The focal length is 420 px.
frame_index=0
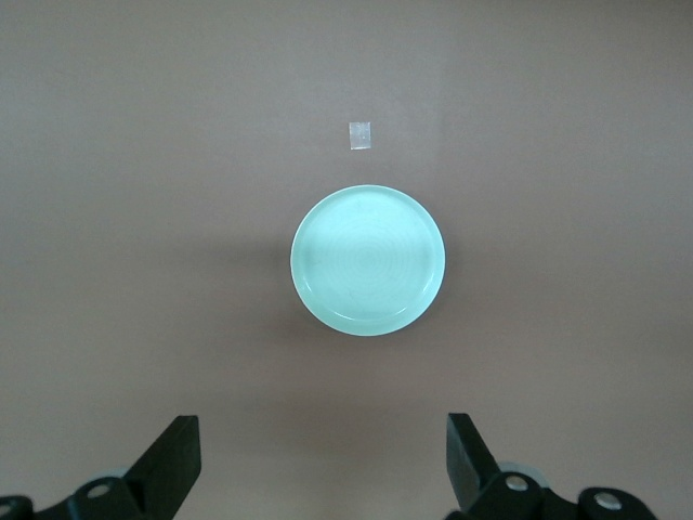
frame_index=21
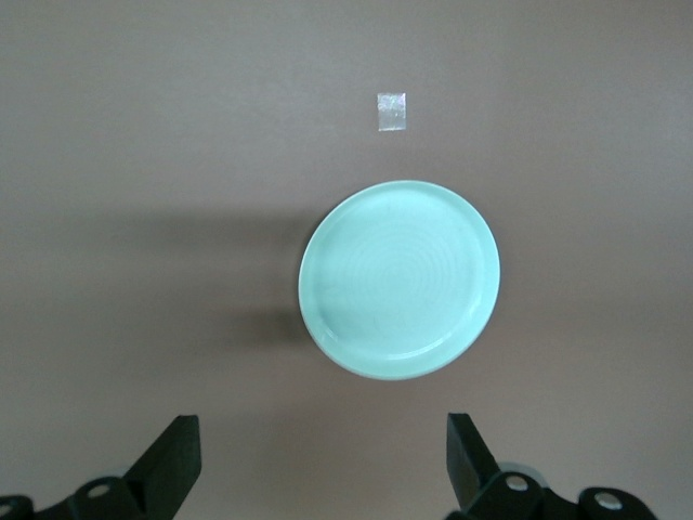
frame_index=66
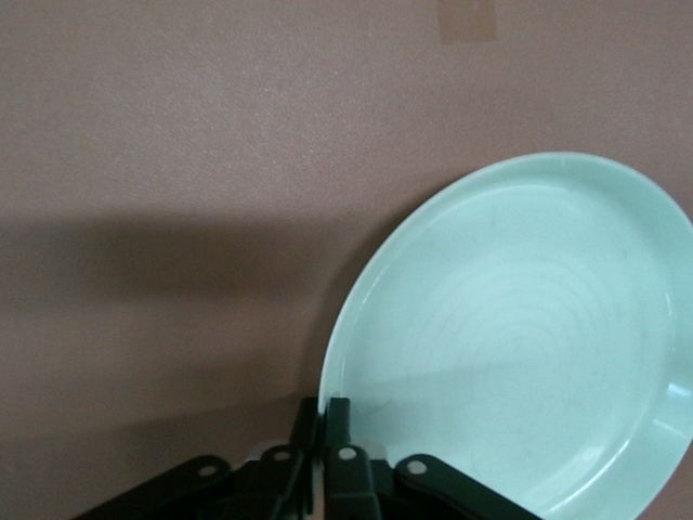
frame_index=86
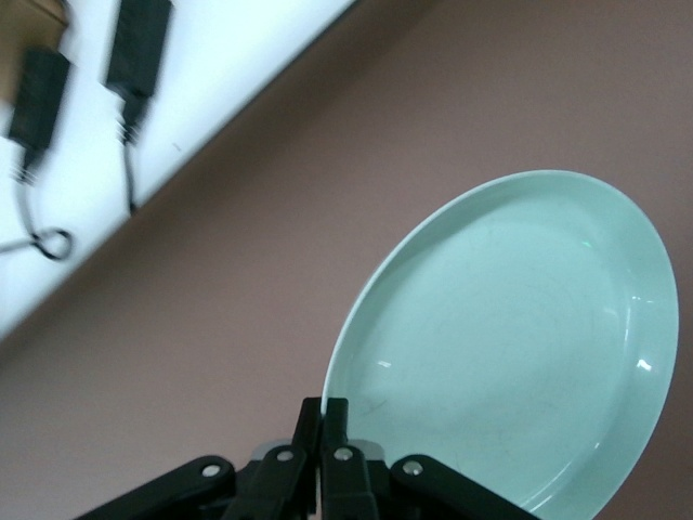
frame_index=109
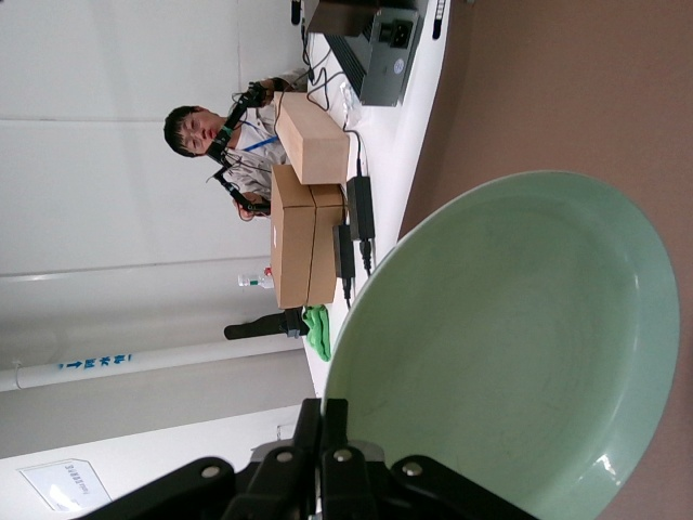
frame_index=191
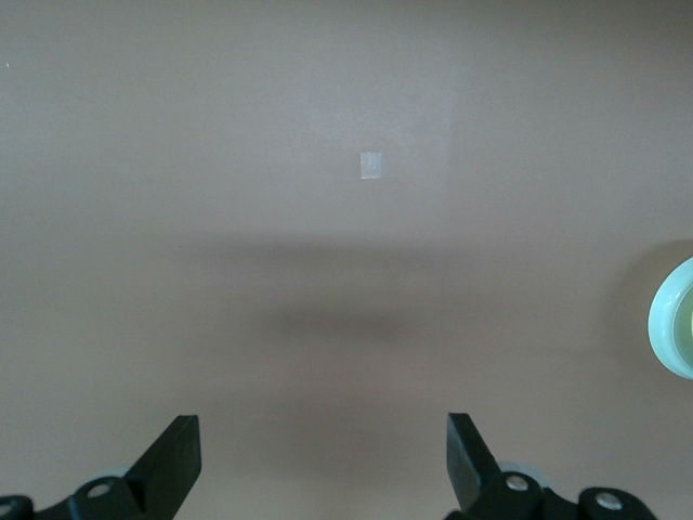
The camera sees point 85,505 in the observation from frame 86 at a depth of 16.3in.
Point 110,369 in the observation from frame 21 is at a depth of 14.4in.
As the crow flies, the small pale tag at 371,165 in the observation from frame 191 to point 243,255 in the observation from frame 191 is 7.5in.
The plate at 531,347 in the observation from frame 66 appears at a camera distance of 7.1in.
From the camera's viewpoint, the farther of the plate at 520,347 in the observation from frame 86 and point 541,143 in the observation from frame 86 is point 541,143 in the observation from frame 86.
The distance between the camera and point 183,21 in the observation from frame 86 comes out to 17.2in.
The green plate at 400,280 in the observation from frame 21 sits 15.2in from the camera.
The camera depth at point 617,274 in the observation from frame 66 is 7.1in.
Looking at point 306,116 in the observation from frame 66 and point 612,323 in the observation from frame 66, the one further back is point 612,323 in the observation from frame 66.
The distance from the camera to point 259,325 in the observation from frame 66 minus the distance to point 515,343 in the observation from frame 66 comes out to -1.0in.
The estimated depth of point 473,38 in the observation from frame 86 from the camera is 13.1in.
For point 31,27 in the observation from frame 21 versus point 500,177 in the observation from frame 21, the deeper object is point 500,177 in the observation from frame 21.
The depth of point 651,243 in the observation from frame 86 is 7.1in.
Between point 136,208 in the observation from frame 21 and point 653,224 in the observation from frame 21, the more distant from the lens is point 653,224 in the observation from frame 21.
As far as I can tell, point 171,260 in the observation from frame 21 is 13.8in from the camera.
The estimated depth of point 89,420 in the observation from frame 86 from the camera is 16.6in.
